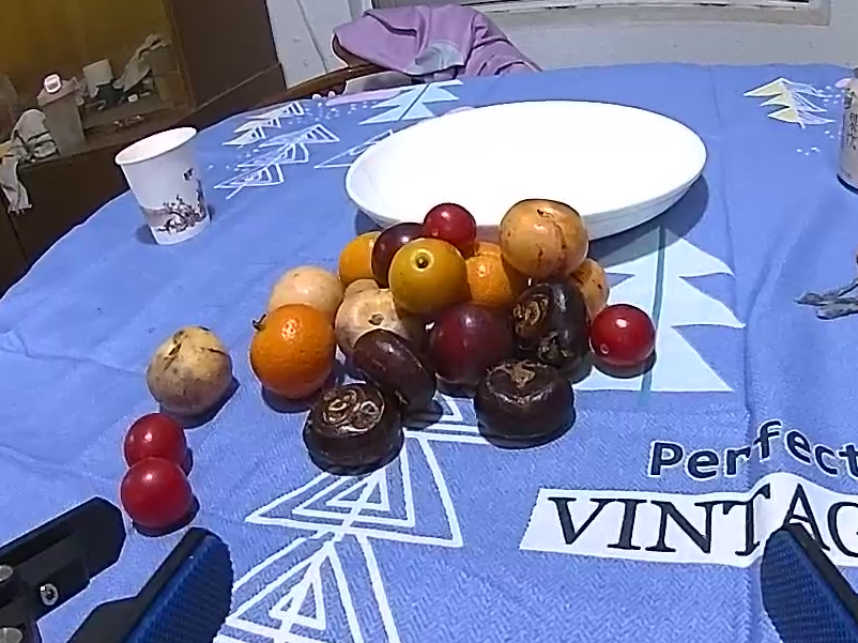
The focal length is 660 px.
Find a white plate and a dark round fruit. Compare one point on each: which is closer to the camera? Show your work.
White plate: at (622, 165), depth ≈ 49.8 cm
Dark round fruit: at (384, 357), depth ≈ 28.3 cm
Depths: 28.3 < 49.8
Closer to the camera: dark round fruit
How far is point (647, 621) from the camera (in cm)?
19.8
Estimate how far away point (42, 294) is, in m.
0.453
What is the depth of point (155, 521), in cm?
24.6
